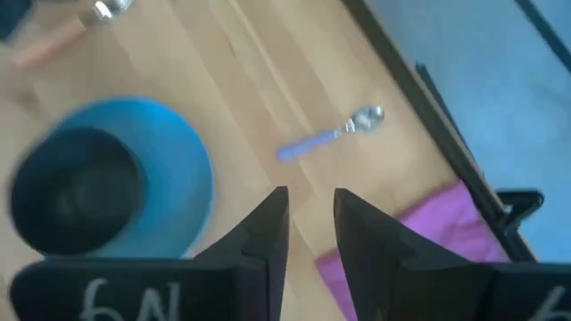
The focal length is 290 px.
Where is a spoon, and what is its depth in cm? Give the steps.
Position in the image: (366, 120)
Edges: (281, 161), (383, 111)
Apparent size = √((383 - 281)² + (161 - 111)²) = 114 px
Physical size ≈ 17.0 cm
Depth = focal length · physical size / apparent size = 290 · 17.0 / 114 = 43.2 cm
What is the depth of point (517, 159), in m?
1.24
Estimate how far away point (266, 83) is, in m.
0.44
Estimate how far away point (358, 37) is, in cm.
45.7
